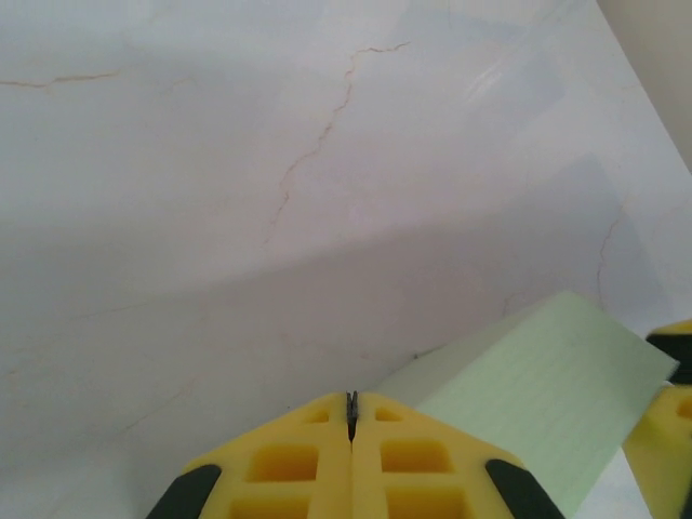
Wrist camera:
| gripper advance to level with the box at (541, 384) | 27 millimetres |
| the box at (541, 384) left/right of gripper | Right |
